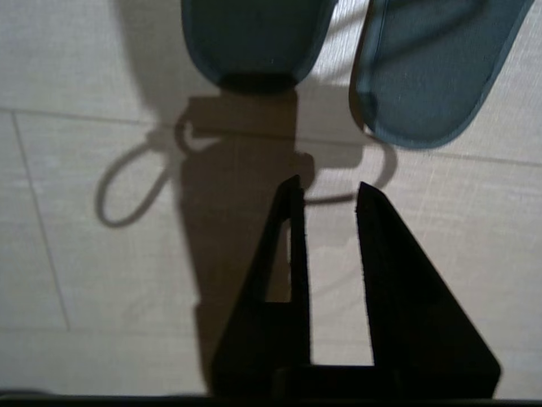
Question: What distance separates the spot at (72,110) from the camera? Measure in millimeters. No need to be exact.
Answer: approx. 236 mm

Question: The spot at (101,42) — depth? Measure in millimeters. No need to be exact.
Answer: approx. 215 mm

Question: Is distance camera to the spot at (154,168) smaller than 400 mm? Return a boolean.
Answer: true

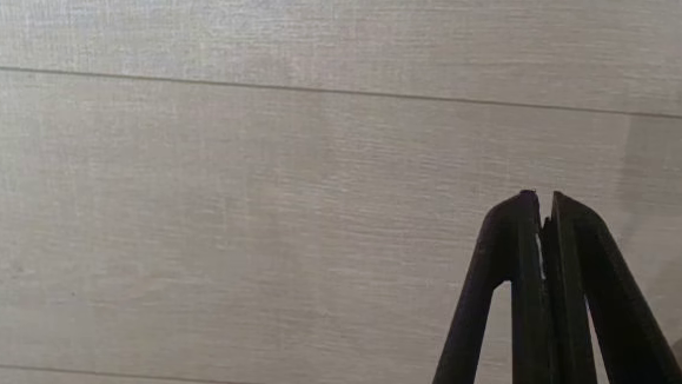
Question: What distance separates the spot at (323,126) from the camera? Measure in millimeters. No need to be exact.
Answer: approx. 448 mm

Question: The spot at (607,52) — depth? Measure in millimeters. No need to be exact.
Answer: approx. 407 mm

Question: Is distance camera to the spot at (276,77) smaller than 190 mm? Return a boolean.
Answer: false

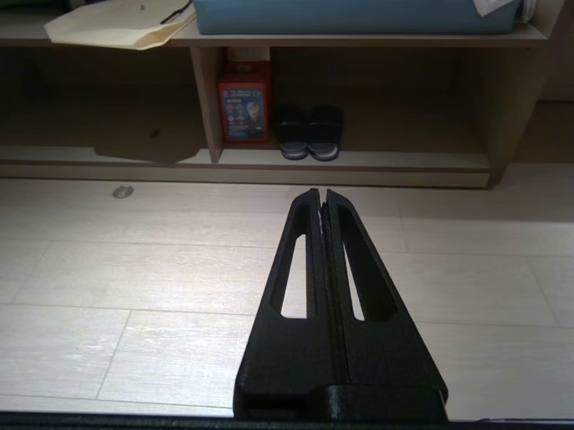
Question: What distance separates the spot at (288,134) from the camera? Measure in millimeters. No need to be exact.
Answer: approx. 1172 mm

Question: The spot at (461,70) — depth? Measure in millimeters. No need to be exact.
Answer: approx. 1327 mm

Question: Is distance camera to the spot at (129,211) smaller than 810 mm? Return a boolean.
Answer: false

